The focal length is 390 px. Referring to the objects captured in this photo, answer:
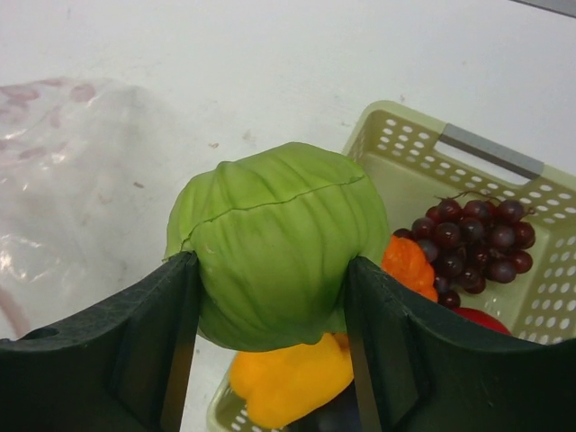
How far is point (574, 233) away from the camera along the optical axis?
13.04 inches

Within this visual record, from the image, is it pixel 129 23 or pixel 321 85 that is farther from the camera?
pixel 129 23

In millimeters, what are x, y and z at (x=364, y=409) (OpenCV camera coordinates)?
(22, 56, 113)

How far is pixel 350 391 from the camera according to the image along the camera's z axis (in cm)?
29.5

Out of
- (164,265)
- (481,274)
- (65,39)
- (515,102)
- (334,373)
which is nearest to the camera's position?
(164,265)

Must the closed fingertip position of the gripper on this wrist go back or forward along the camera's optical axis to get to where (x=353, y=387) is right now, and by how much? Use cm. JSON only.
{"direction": "forward", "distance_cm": 14.7}

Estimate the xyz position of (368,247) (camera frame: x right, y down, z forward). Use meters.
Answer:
(0.030, 0.012, 0.145)

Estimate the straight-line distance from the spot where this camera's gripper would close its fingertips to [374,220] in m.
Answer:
0.042

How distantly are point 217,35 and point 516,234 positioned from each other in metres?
0.377

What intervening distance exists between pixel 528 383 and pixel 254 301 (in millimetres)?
94

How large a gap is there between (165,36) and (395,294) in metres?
0.465

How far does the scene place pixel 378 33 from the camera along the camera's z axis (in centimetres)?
43.7

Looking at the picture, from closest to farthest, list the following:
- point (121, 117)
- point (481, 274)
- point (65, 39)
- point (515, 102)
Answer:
point (481, 274)
point (515, 102)
point (121, 117)
point (65, 39)

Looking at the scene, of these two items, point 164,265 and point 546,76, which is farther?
point 546,76

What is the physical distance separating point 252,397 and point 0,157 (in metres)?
0.408

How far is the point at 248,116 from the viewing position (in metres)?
0.427

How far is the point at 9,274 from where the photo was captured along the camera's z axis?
409 mm

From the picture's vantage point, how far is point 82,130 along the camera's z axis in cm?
44.1

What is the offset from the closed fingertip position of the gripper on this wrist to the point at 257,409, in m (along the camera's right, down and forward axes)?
(-0.014, 0.108, 0.105)

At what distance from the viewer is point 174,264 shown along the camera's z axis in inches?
4.82

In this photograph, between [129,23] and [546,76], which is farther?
[129,23]

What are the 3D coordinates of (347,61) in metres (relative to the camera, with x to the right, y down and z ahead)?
(0.066, -0.171, 0.432)

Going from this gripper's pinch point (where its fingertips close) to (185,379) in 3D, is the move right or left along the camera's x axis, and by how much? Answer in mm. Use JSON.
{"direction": "left", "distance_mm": 26}

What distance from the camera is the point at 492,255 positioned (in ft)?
1.074

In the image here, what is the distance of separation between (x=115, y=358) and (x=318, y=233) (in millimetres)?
77

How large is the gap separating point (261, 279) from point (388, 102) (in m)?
0.248

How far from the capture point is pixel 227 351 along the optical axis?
14.64 inches
